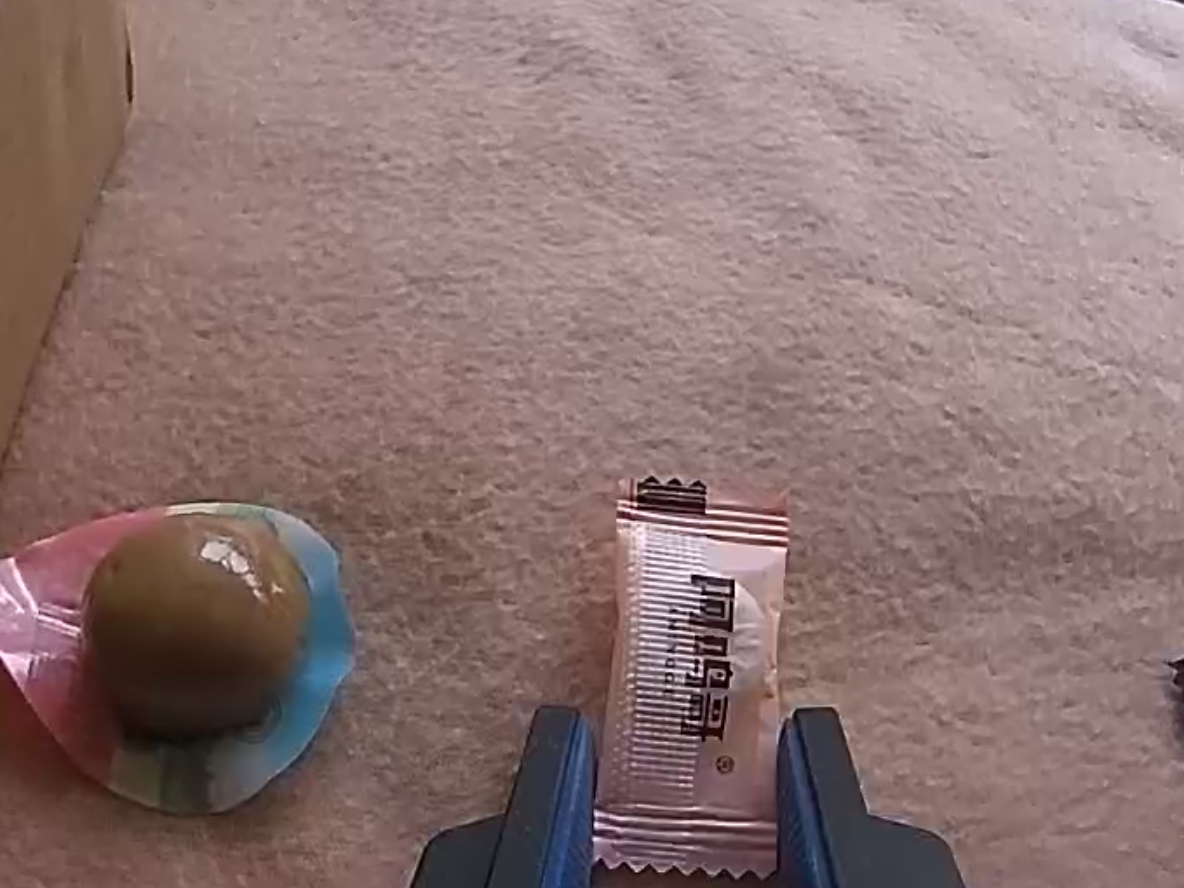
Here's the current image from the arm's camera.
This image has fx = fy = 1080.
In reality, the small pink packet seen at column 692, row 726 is 0.02 m wide.
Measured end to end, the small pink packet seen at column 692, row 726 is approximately 0.05 m.
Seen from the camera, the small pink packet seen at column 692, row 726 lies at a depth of 0.12 m.
